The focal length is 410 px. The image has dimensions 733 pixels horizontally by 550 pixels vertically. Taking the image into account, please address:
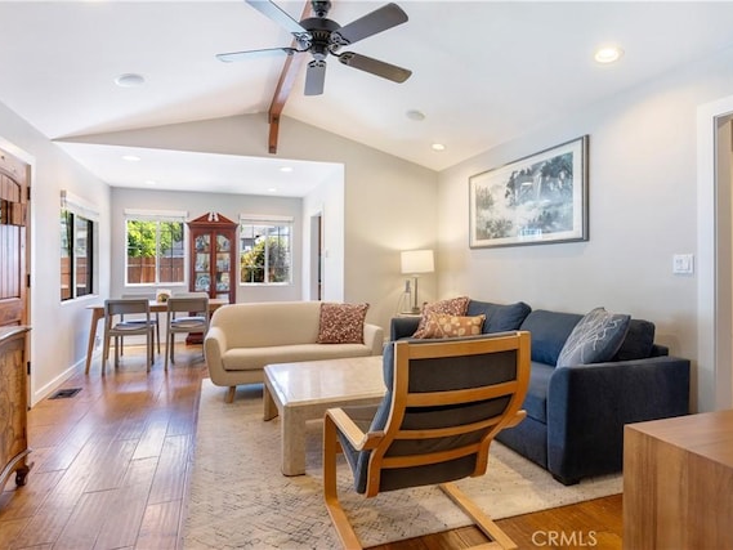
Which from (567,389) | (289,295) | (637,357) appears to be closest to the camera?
(567,389)

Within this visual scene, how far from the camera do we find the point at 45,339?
367cm

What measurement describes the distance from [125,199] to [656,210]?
21.4 ft

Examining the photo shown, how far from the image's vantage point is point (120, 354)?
5202 millimetres

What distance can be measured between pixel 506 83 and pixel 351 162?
2.12m

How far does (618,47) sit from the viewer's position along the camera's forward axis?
98.1 inches

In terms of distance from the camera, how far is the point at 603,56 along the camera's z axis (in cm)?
260

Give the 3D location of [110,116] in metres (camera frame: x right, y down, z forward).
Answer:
(-2.27, -1.40, 3.60)

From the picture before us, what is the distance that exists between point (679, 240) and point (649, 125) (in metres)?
0.79

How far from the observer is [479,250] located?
442cm

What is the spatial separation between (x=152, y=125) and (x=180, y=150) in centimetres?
33

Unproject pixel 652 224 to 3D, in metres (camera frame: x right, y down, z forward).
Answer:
(1.86, -0.33, 2.75)

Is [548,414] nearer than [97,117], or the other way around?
[548,414]

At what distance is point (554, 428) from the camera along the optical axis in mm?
2143

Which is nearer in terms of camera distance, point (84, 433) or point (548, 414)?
point (548, 414)

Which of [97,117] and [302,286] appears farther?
[302,286]

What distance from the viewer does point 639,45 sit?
245 centimetres

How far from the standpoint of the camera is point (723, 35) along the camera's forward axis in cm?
226

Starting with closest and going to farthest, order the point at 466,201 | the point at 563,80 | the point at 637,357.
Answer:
the point at 637,357 < the point at 563,80 < the point at 466,201

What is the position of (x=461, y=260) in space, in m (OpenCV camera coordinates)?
(1.08, -0.16, 4.73)

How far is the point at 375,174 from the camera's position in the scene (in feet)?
16.2

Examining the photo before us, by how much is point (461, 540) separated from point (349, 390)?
94 centimetres

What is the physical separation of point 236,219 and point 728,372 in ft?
20.4
